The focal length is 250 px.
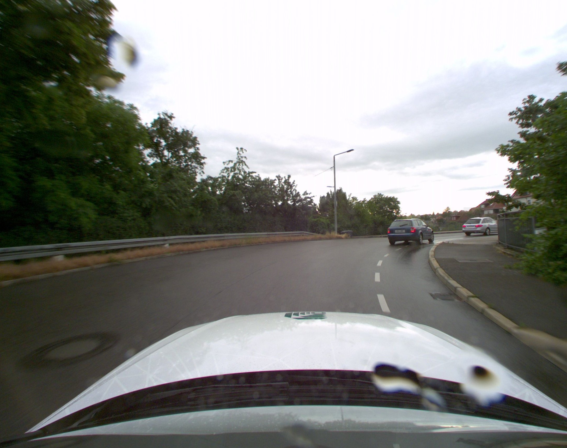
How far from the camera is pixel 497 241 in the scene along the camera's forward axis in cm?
1003

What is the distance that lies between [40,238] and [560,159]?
51.7 ft

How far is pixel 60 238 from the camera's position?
10760 mm

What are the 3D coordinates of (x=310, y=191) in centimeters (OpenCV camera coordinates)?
(274, -319, 2485)

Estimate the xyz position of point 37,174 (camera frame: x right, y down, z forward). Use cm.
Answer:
(-925, -189, 1026)

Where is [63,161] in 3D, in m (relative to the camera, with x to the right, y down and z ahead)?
(-9.21, -2.61, 11.31)

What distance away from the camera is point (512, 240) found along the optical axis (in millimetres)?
7472

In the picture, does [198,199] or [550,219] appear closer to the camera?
[550,219]

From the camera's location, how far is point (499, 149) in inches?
232

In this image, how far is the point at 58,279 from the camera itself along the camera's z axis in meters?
6.78

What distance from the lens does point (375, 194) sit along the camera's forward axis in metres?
52.5

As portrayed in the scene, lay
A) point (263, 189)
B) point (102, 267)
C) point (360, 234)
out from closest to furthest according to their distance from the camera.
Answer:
point (102, 267)
point (263, 189)
point (360, 234)

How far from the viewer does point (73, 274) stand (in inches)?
285

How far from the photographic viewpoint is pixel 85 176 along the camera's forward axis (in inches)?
511

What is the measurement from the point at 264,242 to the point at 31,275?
38.3ft

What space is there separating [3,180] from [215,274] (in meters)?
7.46

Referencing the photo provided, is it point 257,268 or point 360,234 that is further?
point 360,234

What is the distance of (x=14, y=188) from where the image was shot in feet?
29.1

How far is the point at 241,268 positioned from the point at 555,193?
8715 millimetres

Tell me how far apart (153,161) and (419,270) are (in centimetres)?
1633

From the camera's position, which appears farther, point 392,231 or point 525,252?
point 392,231

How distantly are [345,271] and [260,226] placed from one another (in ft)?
47.0

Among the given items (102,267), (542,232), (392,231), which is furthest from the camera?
(392,231)
